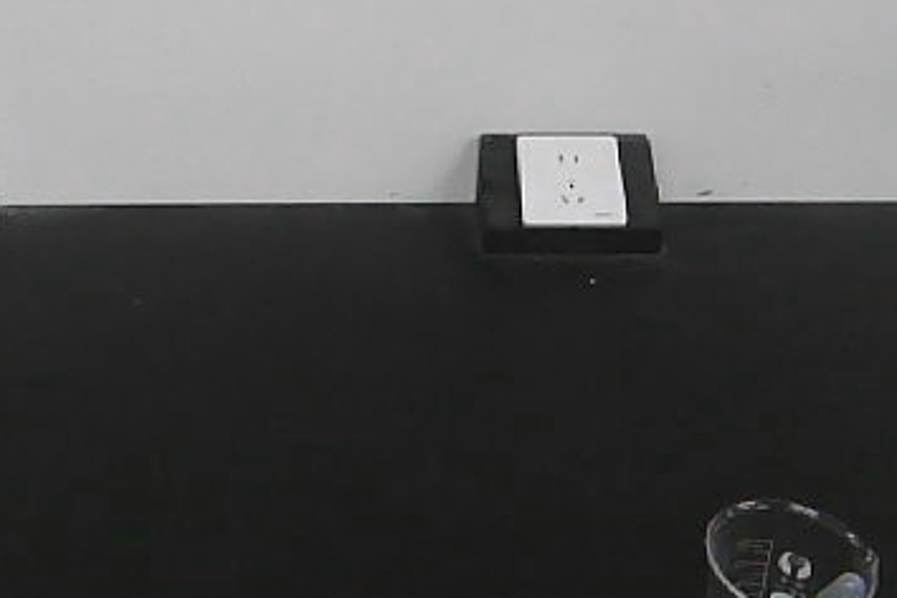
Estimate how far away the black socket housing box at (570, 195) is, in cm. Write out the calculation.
Actual size ≈ 10.8 cm
Opposite edges: (570, 133), (570, 257)
Size in the image = 257 − 133 = 124 px
Focal length ≈ 1260 px
Depth = focal length × actual size / size in the image = 1260 × 10.8 / 124 = 109.7 cm
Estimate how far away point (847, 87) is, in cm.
106.9
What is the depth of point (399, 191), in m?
1.101
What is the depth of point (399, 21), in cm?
103.9
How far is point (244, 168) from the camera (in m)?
1.091
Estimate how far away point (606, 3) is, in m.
1.028
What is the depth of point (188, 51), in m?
1.047
